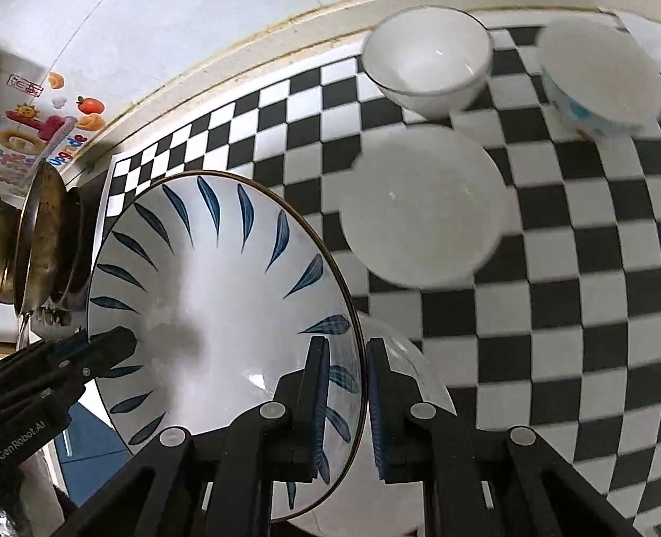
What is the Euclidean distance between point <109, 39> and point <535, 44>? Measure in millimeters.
I get 488mm.
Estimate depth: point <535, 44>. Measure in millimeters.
214mm.
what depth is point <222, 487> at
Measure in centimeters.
5.0cm, roughly.
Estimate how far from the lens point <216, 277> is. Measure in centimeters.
Roughly 16.4cm.
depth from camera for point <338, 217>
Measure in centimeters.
Its depth is about 28.4cm.
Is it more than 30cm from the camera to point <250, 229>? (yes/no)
no
